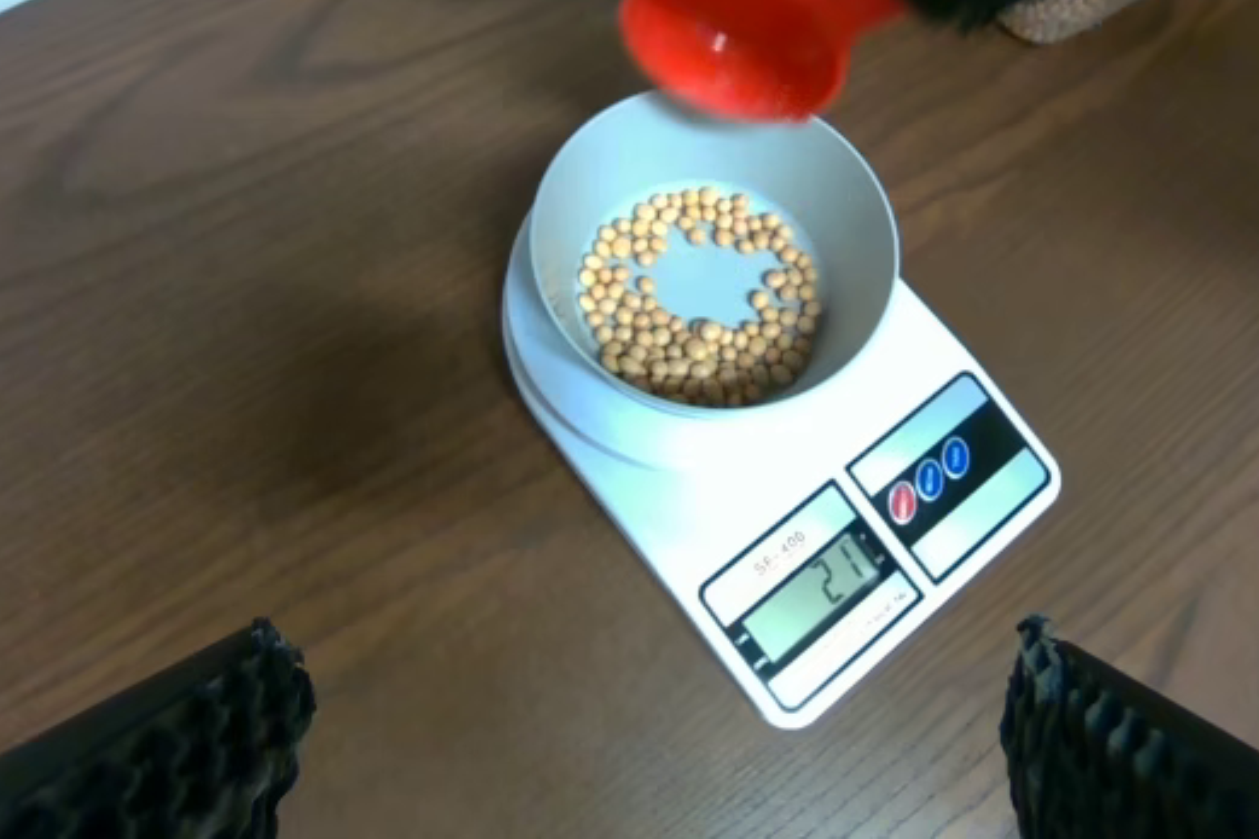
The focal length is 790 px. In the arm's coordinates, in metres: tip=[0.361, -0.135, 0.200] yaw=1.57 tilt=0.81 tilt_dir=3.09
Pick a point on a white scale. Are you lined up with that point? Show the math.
White scale: pixel (810, 557)
Where the gripper would land if it went straight down: (627, 689)
Error right in the picture ≈ 0.065 m
Error up in the picture ≈ 0.046 m
Picture right, in the arm's axes = (cos(yaw), sin(yaw)) = (cos(1.57), sin(1.57)) = (0.001, 1.000)
Picture up, in the arm's axes = (-sin(yaw), cos(yaw)) = (-1.000, 0.001)
Move = error right × picture right + error up × picture up = 0.065 × (0.001, 1.000) + 0.046 × (-1.000, 0.001) = (-0.046, 0.065) m
Target = tip + move = (0.361, -0.135) + (-0.046, 0.065) = (0.315, -0.070) m
Distance to move = √((-0.046)² + 0.065²) = 0.080 m
Lined up (within 0.02 m)? 0.080 ≥ 0.02, so no
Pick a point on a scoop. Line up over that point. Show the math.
Scoop: pixel (740, 32)
Where the gripper would land if it went straight down: (627, 689)
Error right in the picture ≈ 0.024 m
Error up in the picture ≈ 0.170 m
Picture right, in the arm's axes = (cos(yaw), sin(yaw)) = (cos(1.57), sin(1.57)) = (0.001, 1.000)
Picture up, in the arm's axes = (-sin(yaw), cos(yaw)) = (-1.000, 0.001)
Move = error right × picture right + error up × picture up = 0.024 × (0.001, 1.000) + 0.170 × (-1.000, 0.001) = (-0.170, 0.024) m
Target = tip + move = (0.361, -0.135) + (-0.170, 0.024) = (0.191, -0.111) m
Distance to move = √((-0.170)² + 0.024²) = 0.172 m
Lined up before moving (within 0.02 m)? 0.172 ≥ 0.02, so no
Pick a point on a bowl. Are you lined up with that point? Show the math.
Bowl: pixel (648, 148)
Where the gripper would land if it went straight down: (627, 689)
Error right in the picture ≈ 0.001 m
Error up in the picture ≈ 0.184 m
Picture right, in the arm's axes = (cos(yaw), sin(yaw)) = (cos(1.57), sin(1.57)) = (0.001, 1.000)
Picture up, in the arm's axes = (-sin(yaw), cos(yaw)) = (-1.000, 0.001)
Move = error right × picture right + error up × picture up = 0.001 × (0.001, 1.000) + 0.184 × (-1.000, 0.001) = (-0.184, 0.001) m
Target = tip + move = (0.361, -0.135) + (-0.184, 0.001) = (0.177, -0.134) m
Distance to move = √((-0.184)² + 0.001²) = 0.184 m
Lined up (within 0.02 m)? 0.184 ≥ 0.02, so no
